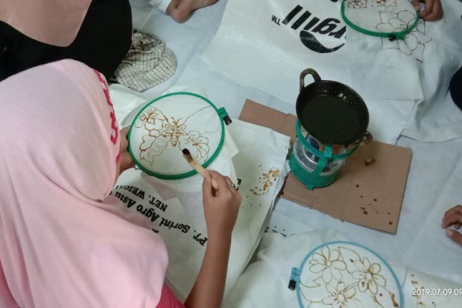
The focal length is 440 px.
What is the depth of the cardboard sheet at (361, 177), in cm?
93.0
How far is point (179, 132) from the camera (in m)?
0.87
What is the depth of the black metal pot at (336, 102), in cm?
81.8
